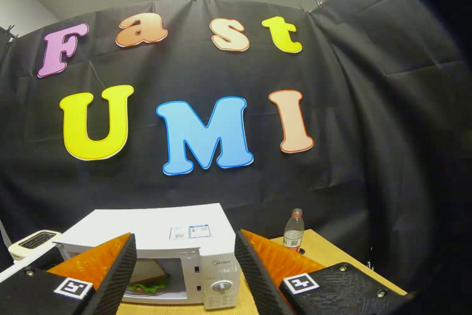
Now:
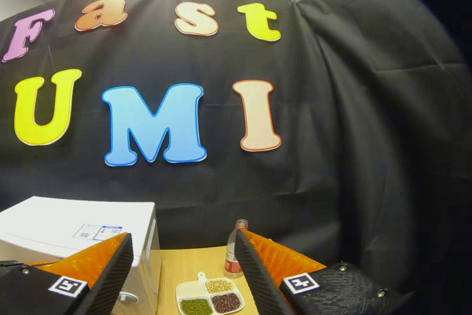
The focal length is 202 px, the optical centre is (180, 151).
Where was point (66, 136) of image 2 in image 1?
[123, 150]
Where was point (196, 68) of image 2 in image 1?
[235, 82]
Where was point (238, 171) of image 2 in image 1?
[280, 171]
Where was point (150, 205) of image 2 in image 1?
[217, 205]
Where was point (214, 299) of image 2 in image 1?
hidden
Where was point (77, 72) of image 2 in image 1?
[129, 88]
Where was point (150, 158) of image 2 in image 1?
[205, 165]
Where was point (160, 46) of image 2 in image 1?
[202, 62]
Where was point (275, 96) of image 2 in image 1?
[304, 102]
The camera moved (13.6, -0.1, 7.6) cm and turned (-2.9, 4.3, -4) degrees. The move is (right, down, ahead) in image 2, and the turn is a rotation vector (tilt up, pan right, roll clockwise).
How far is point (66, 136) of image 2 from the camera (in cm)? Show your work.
In image 1: (123, 150)
Lens distortion: too large to triangulate
Estimated depth ≈ 62.0 cm
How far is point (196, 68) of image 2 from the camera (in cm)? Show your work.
In image 1: (235, 82)
Lens distortion: too large to triangulate
Estimated depth ≈ 65.1 cm
